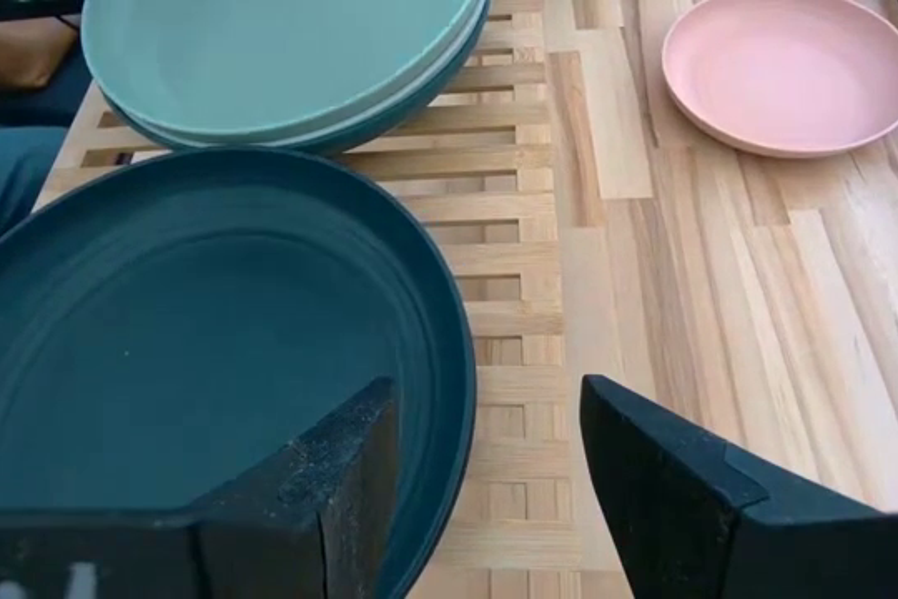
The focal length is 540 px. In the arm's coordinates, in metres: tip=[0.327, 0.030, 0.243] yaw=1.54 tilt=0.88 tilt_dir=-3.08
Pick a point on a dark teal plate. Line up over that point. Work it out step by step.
Dark teal plate: at (155, 333)
Spot straight below the gripper: (506, 478)
Error right in the image: about -0.129 m
Error up in the image: about 0.051 m
Image right, in the arm's axes = (cos(yaw), sin(yaw)) = (cos(1.54), sin(1.54)) = (0.031, 1.000)
Image up, in the arm's axes = (-sin(yaw), cos(yaw)) = (-1.000, 0.031)
Move = error right * image right + error up * image up = -0.129 * (0.031, 1.000) + 0.051 * (-1.000, 0.031) = (-0.055, -0.127) m
Goal = tip + move = (0.327, 0.030) + (-0.055, -0.127) = (0.272, -0.097) m
Distance to move = sqrt((-0.055)^2 + (-0.127)^2) = 0.138 m
Lined up to begin with (within 0.02 m)? 0.138 >= 0.02, so no
